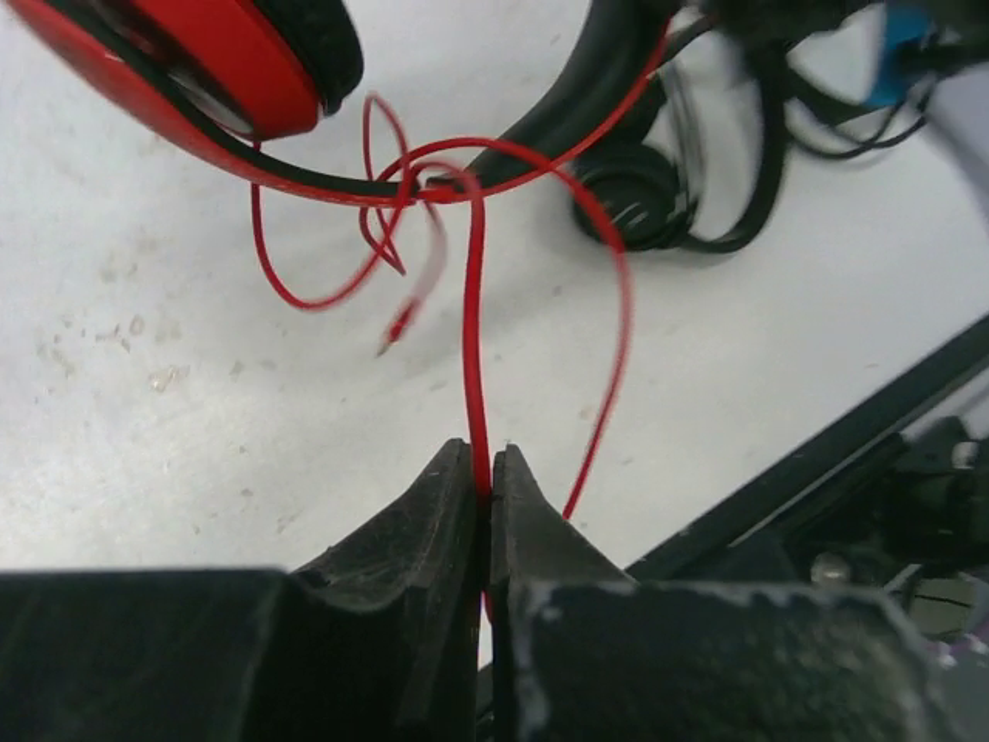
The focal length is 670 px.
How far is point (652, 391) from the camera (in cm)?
44.9
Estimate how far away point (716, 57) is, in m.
0.515
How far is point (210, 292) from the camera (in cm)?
37.2
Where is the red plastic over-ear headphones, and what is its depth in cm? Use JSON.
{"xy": [224, 70], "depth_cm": 16.1}
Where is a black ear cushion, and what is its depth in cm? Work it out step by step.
Location: (629, 176)
Edges: (608, 146), (676, 241)
Size in the image = sqrt((676 - 608)**2 + (241 - 146)**2) = 117 px
Physical size ~ 7.5 cm
Depth = focal length * physical size / size in the image = 670 * 7.5 / 117 = 42.9 cm
